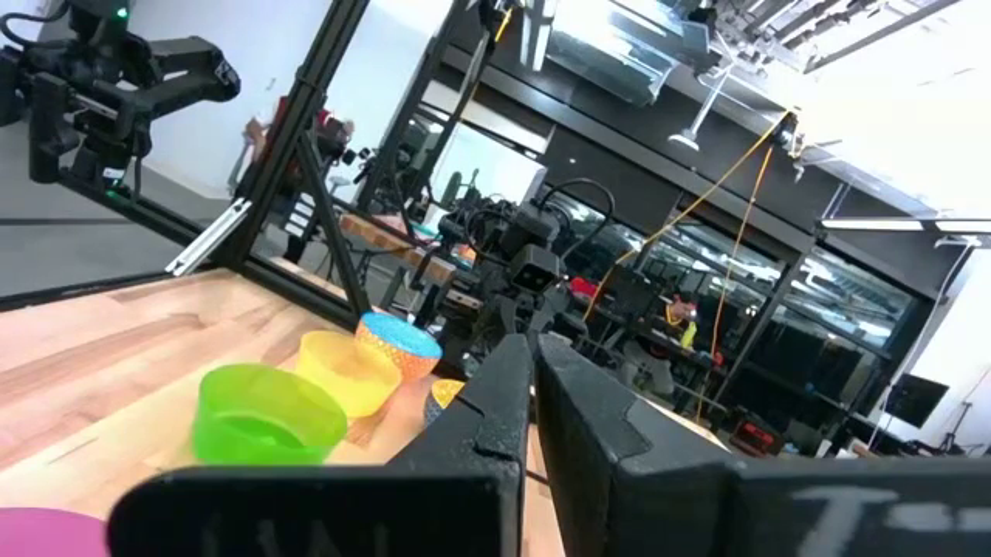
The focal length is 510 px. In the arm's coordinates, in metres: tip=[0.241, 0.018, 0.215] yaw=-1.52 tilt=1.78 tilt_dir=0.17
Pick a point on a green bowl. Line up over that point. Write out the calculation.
Green bowl: pixel (270, 423)
Where the gripper would land: below the image
Error right in the image ≈ -0.112 m
Error up in the image ≈ 0.318 m
Image right, in the arm's axes = (cos(yaw), sin(yaw)) = (cos(-1.52), sin(-1.52)) = (0.051, -0.999)
Image up, in the arm's axes = (-sin(yaw), cos(yaw)) = (0.999, 0.051)
Move = error right × image right + error up × image up = -0.112 × (0.051, -0.999) + 0.318 × (0.999, 0.051) = (0.312, 0.128) m
Goal = tip + move = (0.241, 0.018) + (0.312, 0.128) = (0.553, 0.146) m
Length of the move = √(0.312² + 0.128²) = 0.337 m
Already lined up (within 0.02 m)? 0.337 ≥ 0.02, so no
